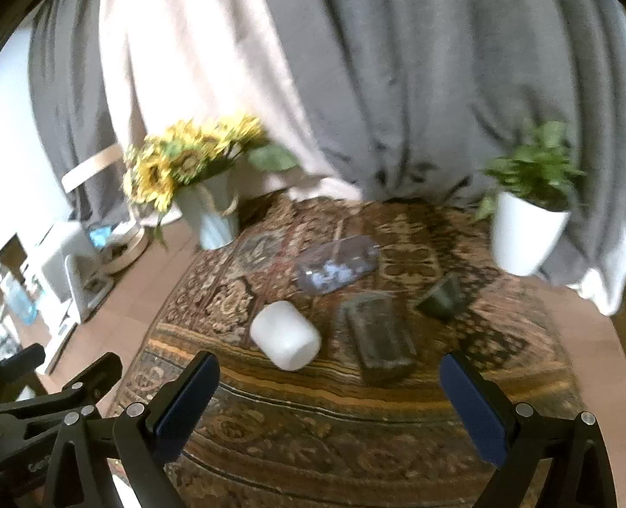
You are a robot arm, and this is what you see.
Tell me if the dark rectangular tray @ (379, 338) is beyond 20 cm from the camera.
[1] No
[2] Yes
[2]
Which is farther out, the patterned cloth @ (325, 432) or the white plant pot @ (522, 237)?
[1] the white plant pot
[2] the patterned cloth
[1]
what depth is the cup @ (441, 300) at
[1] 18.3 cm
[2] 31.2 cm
[2]
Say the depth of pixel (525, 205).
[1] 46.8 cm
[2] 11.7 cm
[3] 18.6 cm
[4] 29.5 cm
[4]
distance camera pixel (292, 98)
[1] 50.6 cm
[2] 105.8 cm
[1]
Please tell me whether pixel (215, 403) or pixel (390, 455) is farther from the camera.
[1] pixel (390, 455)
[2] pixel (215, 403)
[2]
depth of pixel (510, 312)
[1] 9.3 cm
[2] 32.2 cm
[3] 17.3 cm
[2]
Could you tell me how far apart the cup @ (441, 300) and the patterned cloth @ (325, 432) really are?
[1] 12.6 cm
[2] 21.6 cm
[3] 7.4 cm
[2]
